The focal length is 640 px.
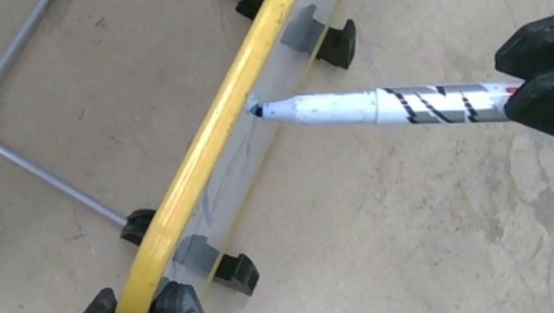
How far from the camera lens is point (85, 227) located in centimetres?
31.8

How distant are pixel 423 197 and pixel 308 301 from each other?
9.9cm

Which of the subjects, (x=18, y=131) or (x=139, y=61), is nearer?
(x=18, y=131)

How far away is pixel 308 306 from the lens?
0.355 meters

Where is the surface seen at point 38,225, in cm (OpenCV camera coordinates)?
(-12.1, 3.5, 30.9)

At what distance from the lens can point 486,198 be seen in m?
0.417

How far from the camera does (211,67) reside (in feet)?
1.204

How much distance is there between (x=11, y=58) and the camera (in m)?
0.324

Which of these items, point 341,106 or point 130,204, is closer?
point 341,106

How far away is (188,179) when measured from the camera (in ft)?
0.378

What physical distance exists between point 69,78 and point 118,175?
0.192ft

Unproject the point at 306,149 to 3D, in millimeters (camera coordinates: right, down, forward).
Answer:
(16, -3, 378)

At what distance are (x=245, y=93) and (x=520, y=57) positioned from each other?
3.08 inches

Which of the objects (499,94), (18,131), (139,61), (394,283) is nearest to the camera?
(499,94)

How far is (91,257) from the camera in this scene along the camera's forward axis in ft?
1.036

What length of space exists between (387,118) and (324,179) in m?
0.209

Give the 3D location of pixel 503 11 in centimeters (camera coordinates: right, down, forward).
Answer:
(14.9, -9.6, 45.9)

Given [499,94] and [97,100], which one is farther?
[97,100]

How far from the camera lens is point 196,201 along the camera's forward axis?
115 mm

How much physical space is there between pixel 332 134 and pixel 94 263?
15.8 centimetres

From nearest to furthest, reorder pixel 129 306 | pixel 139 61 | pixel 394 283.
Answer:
pixel 129 306, pixel 139 61, pixel 394 283

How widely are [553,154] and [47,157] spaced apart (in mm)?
321

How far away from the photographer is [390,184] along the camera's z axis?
39.4 cm
